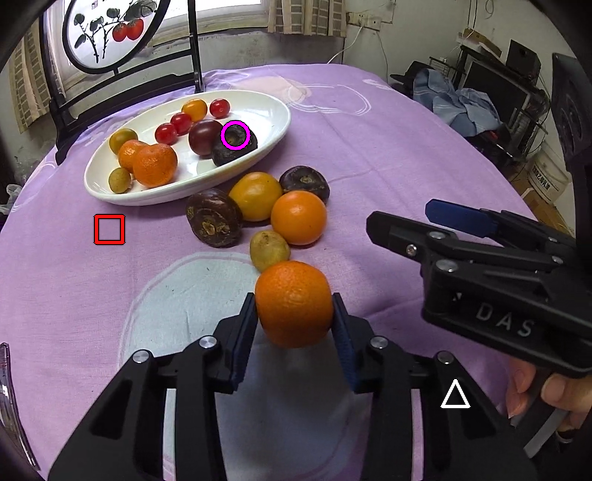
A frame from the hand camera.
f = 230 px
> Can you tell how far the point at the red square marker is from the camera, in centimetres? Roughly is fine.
17
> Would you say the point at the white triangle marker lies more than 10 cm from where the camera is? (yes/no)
no
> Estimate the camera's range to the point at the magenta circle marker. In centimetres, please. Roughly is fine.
18
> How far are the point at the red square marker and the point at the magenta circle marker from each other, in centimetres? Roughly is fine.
15
